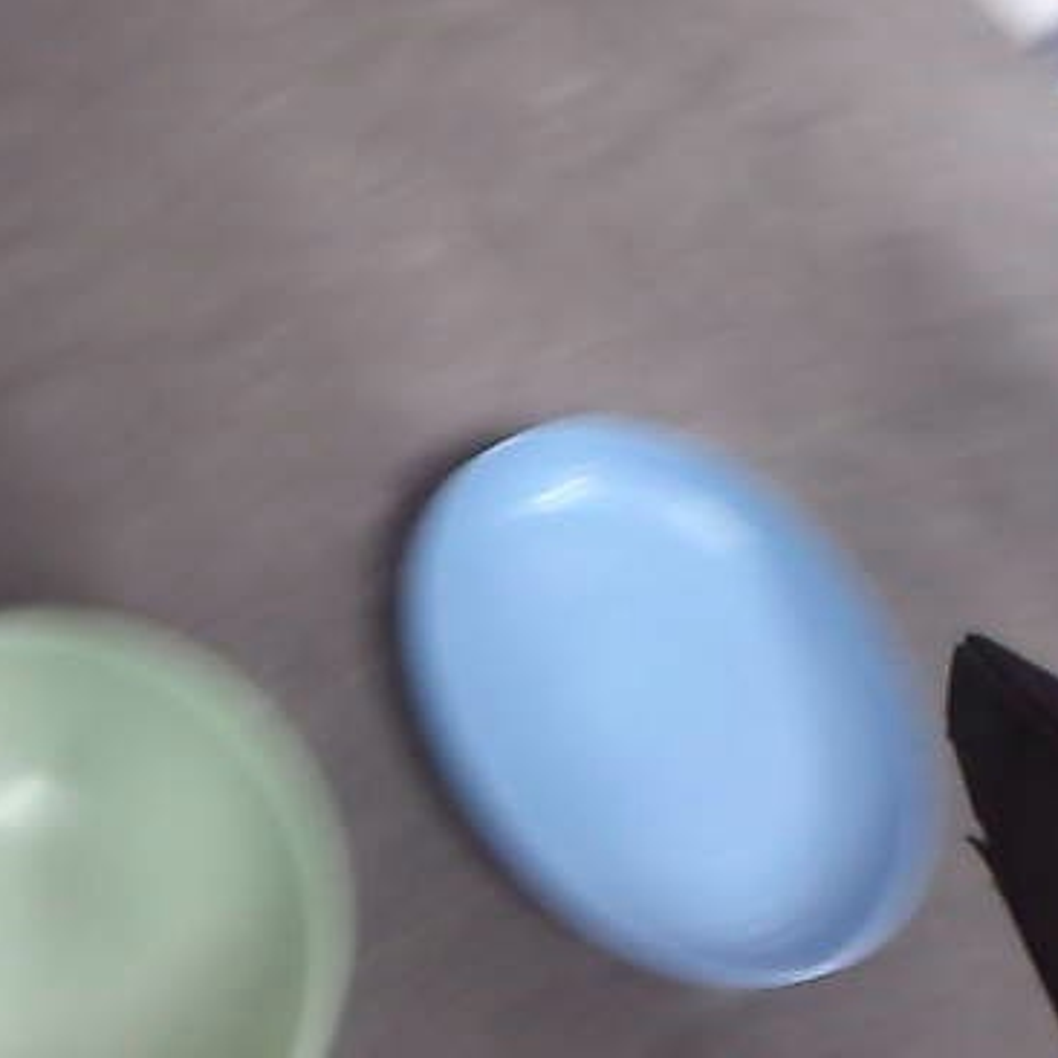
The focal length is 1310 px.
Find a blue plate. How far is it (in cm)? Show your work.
Pixel: (669, 698)
Endpoints: (446, 484), (892, 929)
Apparent span = sqrt((892 - 446)^2 + (929 - 484)^2) = 630 px
Real span: about 20.6 cm
Depth = focal length * real span / apparent span = 1310 * 20.6 / 630 = 42.8 cm
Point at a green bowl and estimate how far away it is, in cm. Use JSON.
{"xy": [143, 900], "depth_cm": 34.7}
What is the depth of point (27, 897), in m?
0.341
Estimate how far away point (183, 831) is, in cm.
34.9
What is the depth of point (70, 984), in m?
0.332
